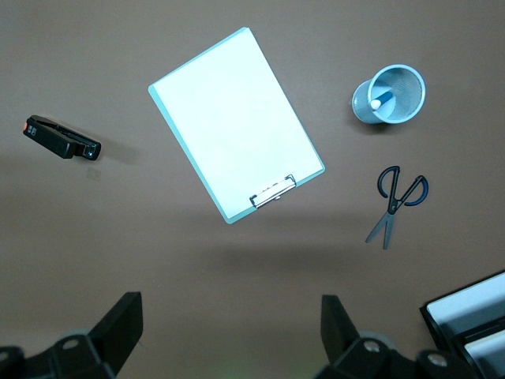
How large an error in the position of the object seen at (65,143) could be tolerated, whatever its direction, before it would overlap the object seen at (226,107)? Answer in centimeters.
13.5
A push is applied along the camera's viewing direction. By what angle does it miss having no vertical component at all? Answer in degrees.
83
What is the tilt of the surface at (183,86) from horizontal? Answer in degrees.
1
